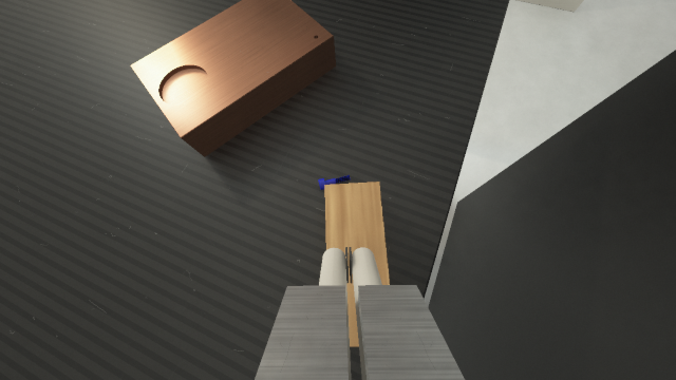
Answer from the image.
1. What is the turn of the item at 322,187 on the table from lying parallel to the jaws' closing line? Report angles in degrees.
13
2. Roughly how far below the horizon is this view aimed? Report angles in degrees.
71
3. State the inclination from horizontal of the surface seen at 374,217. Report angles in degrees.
0
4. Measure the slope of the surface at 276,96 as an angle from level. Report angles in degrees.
90
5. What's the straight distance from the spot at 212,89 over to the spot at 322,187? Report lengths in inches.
6.1
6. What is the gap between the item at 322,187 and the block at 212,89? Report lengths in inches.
4.3
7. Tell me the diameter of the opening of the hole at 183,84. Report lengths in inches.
2.1
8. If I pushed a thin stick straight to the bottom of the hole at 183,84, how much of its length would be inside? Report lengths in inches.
0.2
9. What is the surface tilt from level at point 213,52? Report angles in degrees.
0
